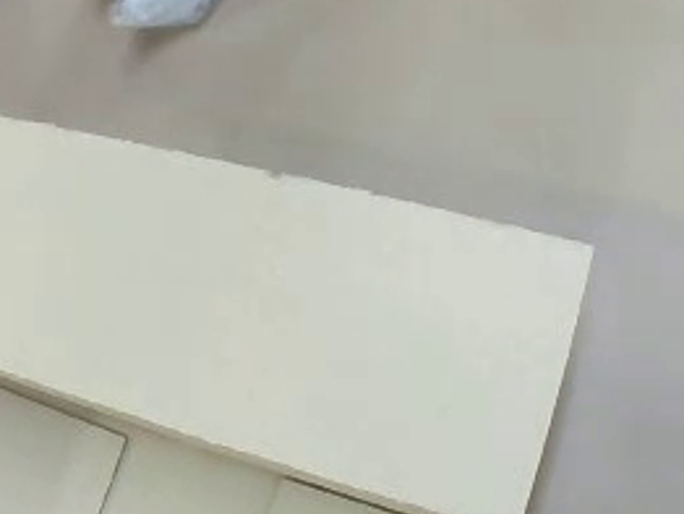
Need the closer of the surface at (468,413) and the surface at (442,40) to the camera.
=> surface at (468,413)
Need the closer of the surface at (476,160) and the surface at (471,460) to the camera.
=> surface at (471,460)
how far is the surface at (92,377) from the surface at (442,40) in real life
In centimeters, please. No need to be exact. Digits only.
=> 28
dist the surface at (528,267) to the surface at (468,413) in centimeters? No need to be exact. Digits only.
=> 6
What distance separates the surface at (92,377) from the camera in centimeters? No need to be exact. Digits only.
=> 40
